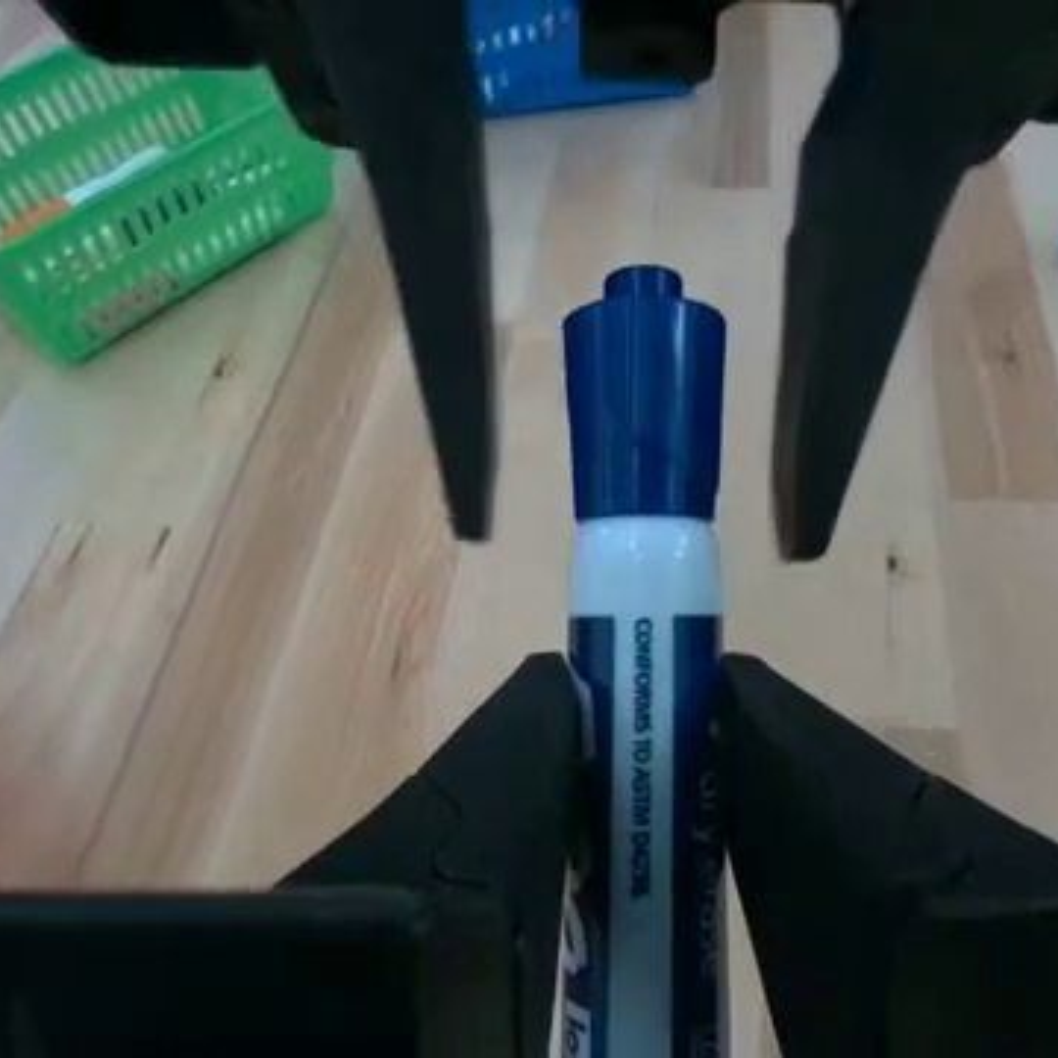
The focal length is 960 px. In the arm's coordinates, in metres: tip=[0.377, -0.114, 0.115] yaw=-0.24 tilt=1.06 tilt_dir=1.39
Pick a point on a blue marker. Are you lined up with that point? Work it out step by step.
Blue marker: pixel (645, 442)
Where the gripper would land, going straight down: (649, 704)
Offset right in the image ≈ 0.002 m
Offset up in the image ≈ 0.015 m
Image right, in the arm's axes = (cos(yaw), sin(yaw)) = (cos(-0.24), sin(-0.24)) = (0.971, -0.238)
Image up, in the arm's axes = (-sin(yaw), cos(yaw)) = (0.238, 0.971)
Move = offset right * image right + offset up * image up = 0.002 * (0.971, -0.238) + 0.015 * (0.238, 0.971) = (0.006, 0.014) m
Target = tip + move = (0.377, -0.114) + (0.006, 0.014) = (0.383, -0.100) m
Length of the move = sqrt(0.006^2 + 0.014^2) = 0.015 m
Lined up (within 0.02 m)? 0.015 < 0.02, so yes
